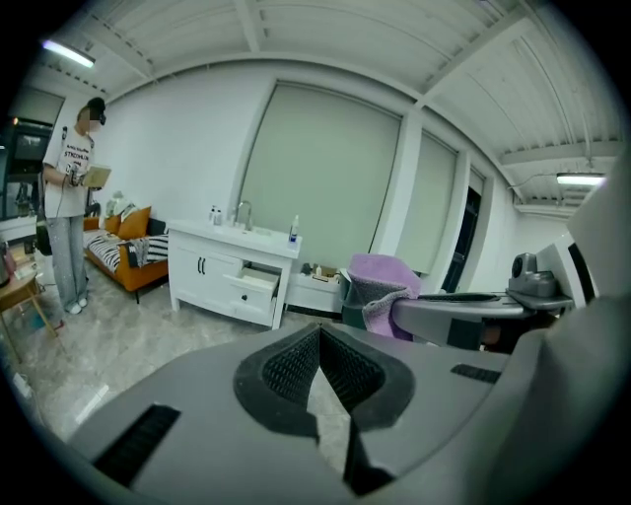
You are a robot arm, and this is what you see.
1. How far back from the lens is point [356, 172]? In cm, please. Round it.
148 cm.
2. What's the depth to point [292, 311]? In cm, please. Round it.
Close to 153 cm.
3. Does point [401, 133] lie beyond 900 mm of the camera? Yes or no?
Yes.
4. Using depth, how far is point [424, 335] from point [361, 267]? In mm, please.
Approximately 89 mm.
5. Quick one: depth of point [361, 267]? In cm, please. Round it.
Roughly 16 cm from the viewpoint.
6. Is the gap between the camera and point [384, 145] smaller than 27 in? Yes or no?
No.
